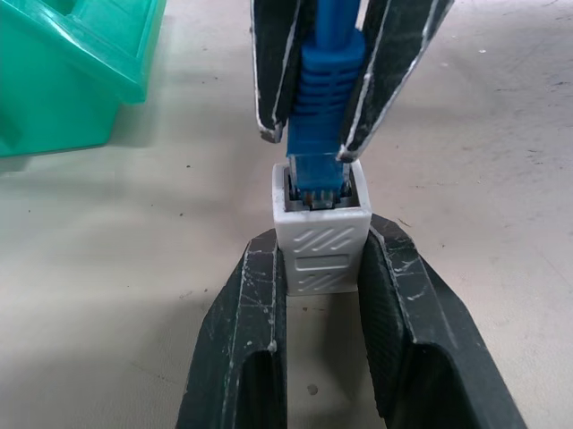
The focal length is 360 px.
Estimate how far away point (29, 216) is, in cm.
11.7
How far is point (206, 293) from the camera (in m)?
0.096
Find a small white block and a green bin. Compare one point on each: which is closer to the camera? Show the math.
Small white block: pixel (320, 241), depth ≈ 8.1 cm
Green bin: pixel (76, 57), depth ≈ 10.6 cm
Comparison: 8.1 < 10.6
Answer: small white block
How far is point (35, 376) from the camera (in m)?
0.086
